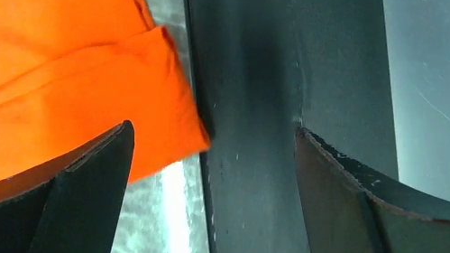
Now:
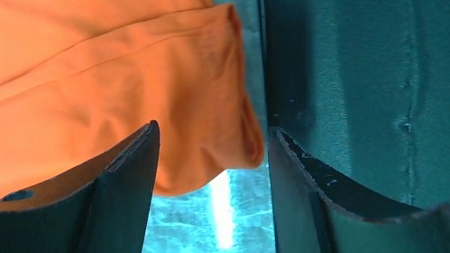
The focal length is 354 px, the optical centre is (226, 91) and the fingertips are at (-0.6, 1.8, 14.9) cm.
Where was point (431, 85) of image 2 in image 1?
[314, 89]
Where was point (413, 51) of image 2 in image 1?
[300, 65]
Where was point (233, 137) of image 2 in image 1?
[179, 134]
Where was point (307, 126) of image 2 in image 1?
[228, 124]
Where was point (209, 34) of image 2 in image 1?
[152, 51]
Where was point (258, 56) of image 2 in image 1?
[189, 71]
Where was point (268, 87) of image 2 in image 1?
[197, 95]
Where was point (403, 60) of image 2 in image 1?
[293, 72]
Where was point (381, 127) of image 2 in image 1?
[282, 122]
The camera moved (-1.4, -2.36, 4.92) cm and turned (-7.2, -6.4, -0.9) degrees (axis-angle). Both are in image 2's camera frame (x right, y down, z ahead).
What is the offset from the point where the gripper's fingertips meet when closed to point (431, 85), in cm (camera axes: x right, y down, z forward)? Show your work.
Same point in image 1: (314, 89)
Lens distortion: small
With the camera's turn undone = (314, 89) rotated by (7.2, 6.4, 0.9) degrees = (359, 45)
Parallax in x = 359 − 431 = -72 px
Pixels from centre = 359 − 226 = 133 px
Depth = (focal length × move right − pixels from centre × move ahead) / parallax = (354 × (-1.4) − 133 × 4.92) / (-72) = (-495.6 − 654.36) / (-72) = -1149.96 / (-72) = 16.0 cm
Right of the camera = (x − centre x) × depth / focal length = (431 − 226) × 16.0 / 354 = 9.3 cm
Down from the camera = (y − centre y) × depth / focal length = (85 − 91) × 16.0 / 354 = -0.3 cm
From the fingertips = (right, down, depth) − fingertips = (9.3, -0.3, 16.0) − (-0.6, 1.8, 14.9) = (9.9, -2.1, 1.1) cm
Between the fingers? no
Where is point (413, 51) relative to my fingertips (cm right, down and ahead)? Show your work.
Same point in image 1: (300, 65)
Lens distortion: small
With the camera's turn undone = (300, 65) rotated by (7.2, 6.4, 0.9) degrees = (345, 20)
Parallax in x = 345 − 413 = -68 px
Pixels from centre = 345 − 226 = 119 px
Depth = (focal length × move right − pixels from centre × move ahead) / parallax = (354 × (-1.4) − 119 × 4.92) / (-68) = (-495.6 − 585.48) / (-68) = -1081.08 / (-68) = 15.9 cm
Right of the camera = (x − centre x) × depth / focal length = (413 − 226) × 15.9 / 354 = 8.4 cm
Down from the camera = (y − centre y) × depth / focal length = (51 − 91) × 15.9 / 354 = -1.8 cm
From the fingertips = (right, down, depth) − fingertips = (8.4, -1.8, 15.9) − (-0.6, 1.8, 14.9) = (9.0, -3.6, 1.0) cm
Between the fingers? no
